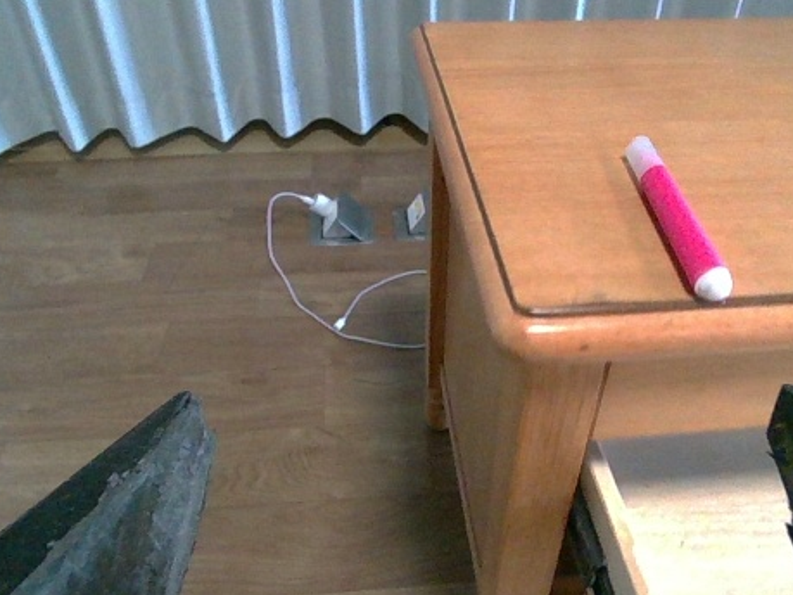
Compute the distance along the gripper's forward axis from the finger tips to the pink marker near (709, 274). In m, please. 0.172 m or so.
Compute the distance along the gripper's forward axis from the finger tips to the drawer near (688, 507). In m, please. 0.231 m or so.
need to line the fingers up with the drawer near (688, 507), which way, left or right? Going by the photo, right.
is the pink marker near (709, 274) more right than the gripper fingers yes
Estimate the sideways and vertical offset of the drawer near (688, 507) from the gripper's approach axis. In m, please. To line the gripper up with the drawer near (688, 507) in its own frame, it should move 0.167 m right and 0.274 m down.
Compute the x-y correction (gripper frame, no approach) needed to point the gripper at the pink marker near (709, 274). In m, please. The gripper should go 0.114 m right and 0.070 m down.
